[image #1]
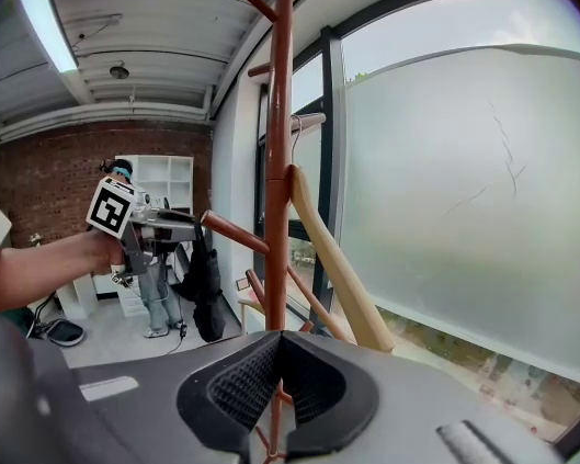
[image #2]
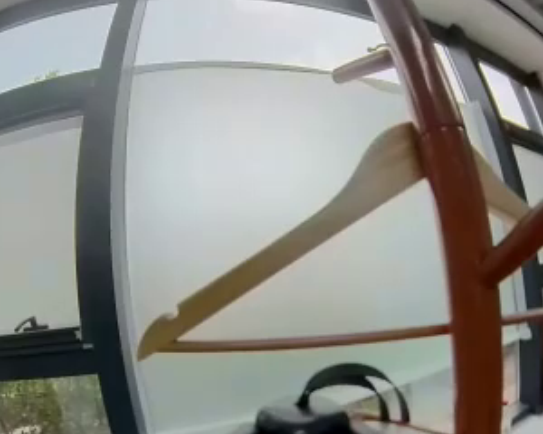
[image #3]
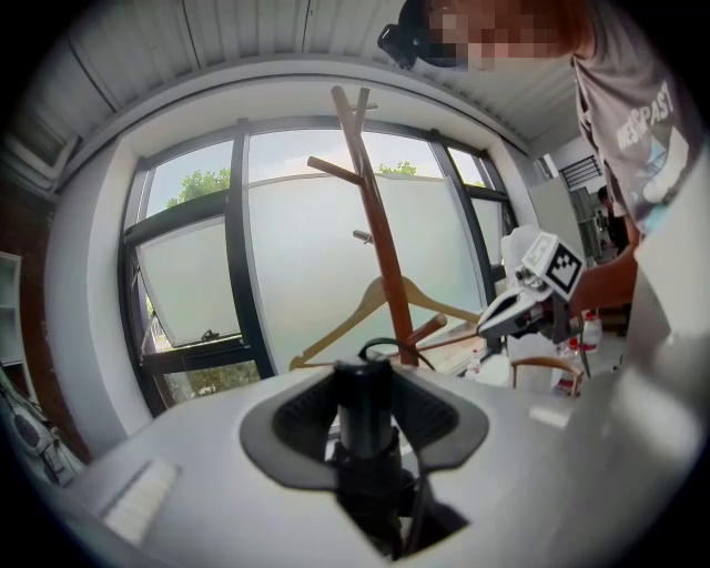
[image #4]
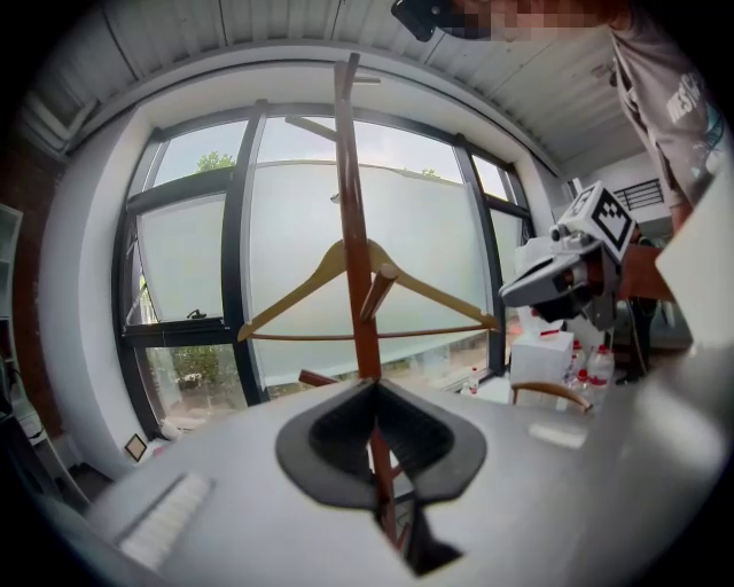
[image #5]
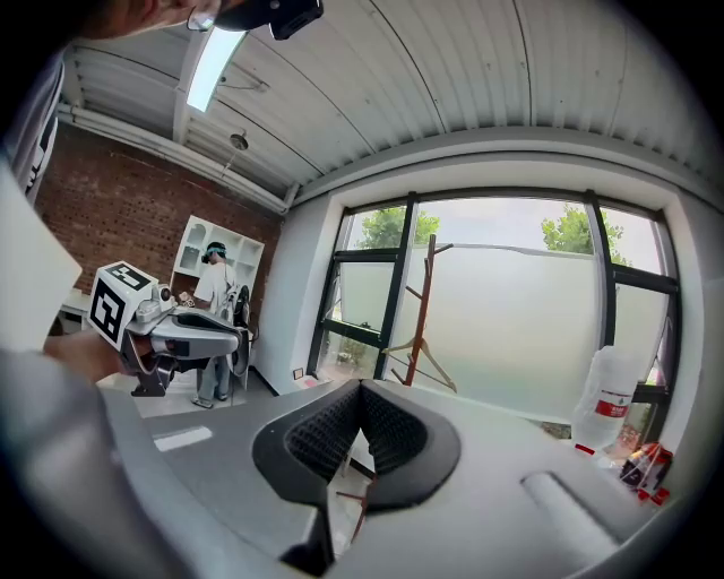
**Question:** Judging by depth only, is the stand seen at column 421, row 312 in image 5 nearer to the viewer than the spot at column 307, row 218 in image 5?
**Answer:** Yes.

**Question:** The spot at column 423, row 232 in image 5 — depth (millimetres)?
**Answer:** 1583 millimeters.

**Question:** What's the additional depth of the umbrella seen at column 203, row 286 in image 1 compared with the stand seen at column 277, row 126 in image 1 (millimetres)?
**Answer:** 108 millimeters.

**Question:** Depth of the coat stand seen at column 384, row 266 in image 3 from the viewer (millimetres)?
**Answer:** 265 millimeters.

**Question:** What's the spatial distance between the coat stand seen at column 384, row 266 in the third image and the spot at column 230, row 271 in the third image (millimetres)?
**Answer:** 819 millimeters.

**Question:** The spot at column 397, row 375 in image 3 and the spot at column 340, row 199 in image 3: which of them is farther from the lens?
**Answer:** The spot at column 340, row 199 in image 3.

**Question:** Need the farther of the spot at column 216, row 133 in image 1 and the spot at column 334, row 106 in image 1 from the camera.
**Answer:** The spot at column 216, row 133 in image 1.

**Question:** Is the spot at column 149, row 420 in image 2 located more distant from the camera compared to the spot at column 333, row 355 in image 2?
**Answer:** No.

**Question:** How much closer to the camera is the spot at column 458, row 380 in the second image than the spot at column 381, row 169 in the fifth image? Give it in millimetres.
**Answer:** 1365 millimeters.

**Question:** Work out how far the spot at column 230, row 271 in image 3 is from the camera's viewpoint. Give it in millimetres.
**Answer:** 716 millimeters.

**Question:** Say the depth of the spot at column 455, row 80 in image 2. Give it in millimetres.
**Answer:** 1364 millimeters.

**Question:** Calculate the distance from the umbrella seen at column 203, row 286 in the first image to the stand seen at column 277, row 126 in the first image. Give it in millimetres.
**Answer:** 315 millimeters.

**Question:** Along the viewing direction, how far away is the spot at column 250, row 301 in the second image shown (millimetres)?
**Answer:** 791 millimeters.

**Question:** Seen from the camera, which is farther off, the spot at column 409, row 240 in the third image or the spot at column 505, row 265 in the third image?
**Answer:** The spot at column 409, row 240 in the third image.

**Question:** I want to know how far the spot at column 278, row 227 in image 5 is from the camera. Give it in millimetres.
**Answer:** 2548 millimeters.

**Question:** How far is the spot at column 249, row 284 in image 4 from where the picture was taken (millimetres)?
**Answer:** 781 millimeters.

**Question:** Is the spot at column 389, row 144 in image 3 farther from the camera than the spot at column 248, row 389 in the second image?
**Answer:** Yes.

